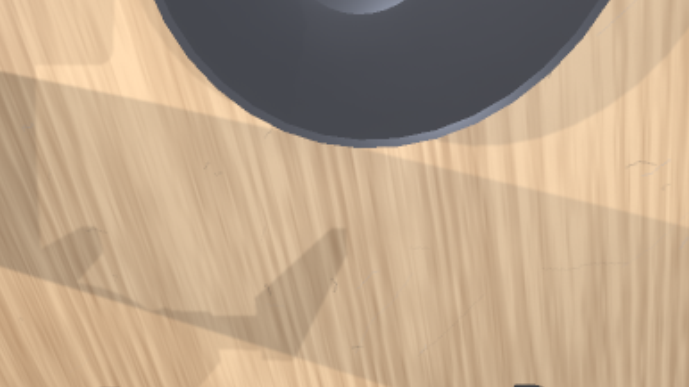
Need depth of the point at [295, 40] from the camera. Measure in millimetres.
It's 187mm away.
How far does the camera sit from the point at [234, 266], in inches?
Roughly 8.9in from the viewpoint.
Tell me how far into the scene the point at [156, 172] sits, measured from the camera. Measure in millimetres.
Depth: 207mm.
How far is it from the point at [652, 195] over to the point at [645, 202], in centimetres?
About 0.4cm apart.
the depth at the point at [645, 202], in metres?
0.237m, roughly.
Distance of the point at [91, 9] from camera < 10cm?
no
